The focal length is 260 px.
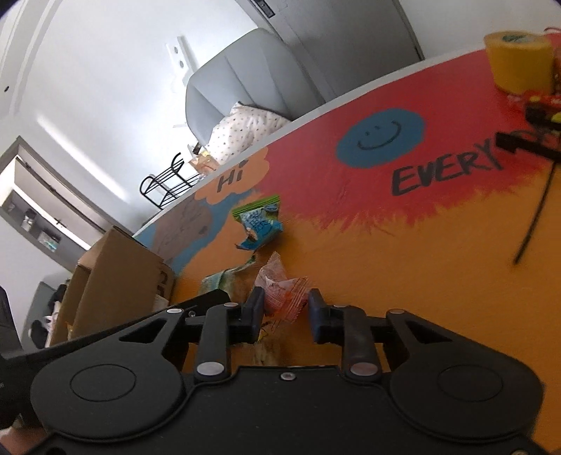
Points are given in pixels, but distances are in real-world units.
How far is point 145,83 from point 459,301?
2155mm

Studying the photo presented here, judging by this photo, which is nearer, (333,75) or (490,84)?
(490,84)

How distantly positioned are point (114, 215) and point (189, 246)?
9.374 feet

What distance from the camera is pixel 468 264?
123 millimetres

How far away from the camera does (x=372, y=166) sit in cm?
21.6

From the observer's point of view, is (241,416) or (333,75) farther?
(333,75)

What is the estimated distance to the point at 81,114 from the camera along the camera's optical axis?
1.633 metres

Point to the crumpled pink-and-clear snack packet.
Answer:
(281, 291)

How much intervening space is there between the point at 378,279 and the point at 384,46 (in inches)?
71.10

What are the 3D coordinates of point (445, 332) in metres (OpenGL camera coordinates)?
(0.050, -0.032, -0.068)

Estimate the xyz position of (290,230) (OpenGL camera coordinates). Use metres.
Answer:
(0.002, 0.000, -0.229)

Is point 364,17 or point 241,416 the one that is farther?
point 364,17

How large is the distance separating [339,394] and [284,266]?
160mm

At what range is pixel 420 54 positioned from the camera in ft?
4.254

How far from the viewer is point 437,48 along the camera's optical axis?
39.99 inches

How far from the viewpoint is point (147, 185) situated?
224.3 cm

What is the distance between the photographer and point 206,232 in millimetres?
318

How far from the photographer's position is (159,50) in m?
1.337
